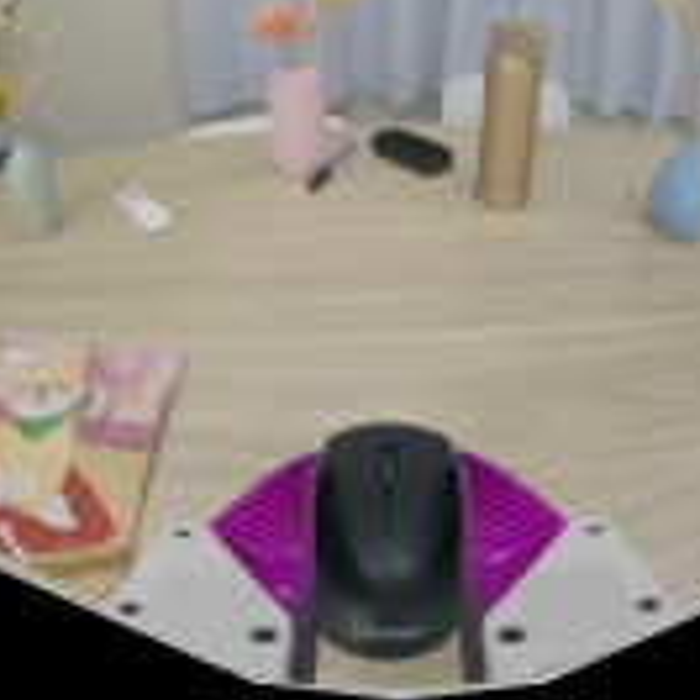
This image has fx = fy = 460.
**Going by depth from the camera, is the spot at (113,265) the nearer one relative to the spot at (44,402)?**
No.

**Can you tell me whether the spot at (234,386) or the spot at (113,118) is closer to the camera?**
The spot at (234,386) is nearer.

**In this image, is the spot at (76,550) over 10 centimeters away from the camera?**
Yes.

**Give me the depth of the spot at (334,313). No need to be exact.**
It's 39 centimeters away.

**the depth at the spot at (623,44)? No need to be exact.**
The depth is 81 centimeters.

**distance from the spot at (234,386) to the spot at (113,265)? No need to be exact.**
Roughly 24 centimeters in a straight line.

